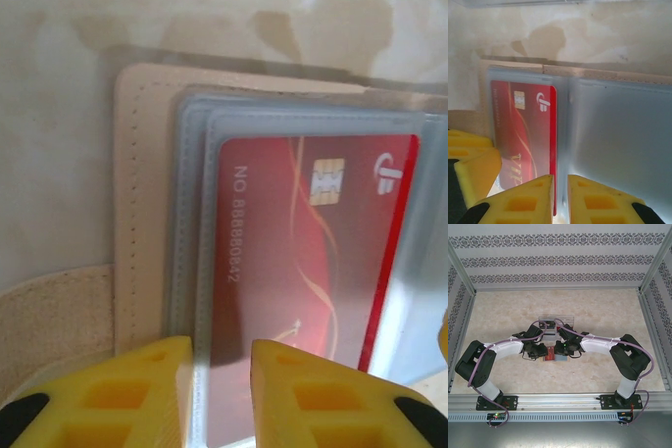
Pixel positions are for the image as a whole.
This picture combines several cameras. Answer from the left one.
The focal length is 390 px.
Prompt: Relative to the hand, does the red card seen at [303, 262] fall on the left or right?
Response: right

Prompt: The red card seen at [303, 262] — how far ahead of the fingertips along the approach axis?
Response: 0.015 meters

